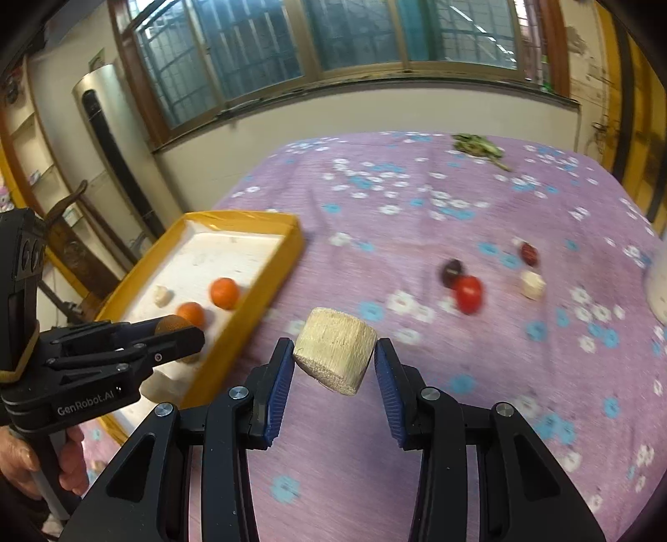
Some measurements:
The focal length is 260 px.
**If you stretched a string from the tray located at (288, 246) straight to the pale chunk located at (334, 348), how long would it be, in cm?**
19.3 cm

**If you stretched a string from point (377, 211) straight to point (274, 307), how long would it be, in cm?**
18.7 cm

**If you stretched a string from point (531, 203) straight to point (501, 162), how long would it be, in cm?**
14.6 cm

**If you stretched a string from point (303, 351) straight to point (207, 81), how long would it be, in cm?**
181.6 cm

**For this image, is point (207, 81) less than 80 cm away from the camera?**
no

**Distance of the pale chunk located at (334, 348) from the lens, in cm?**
10.4 cm

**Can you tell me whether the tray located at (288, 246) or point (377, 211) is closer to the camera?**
the tray located at (288, 246)

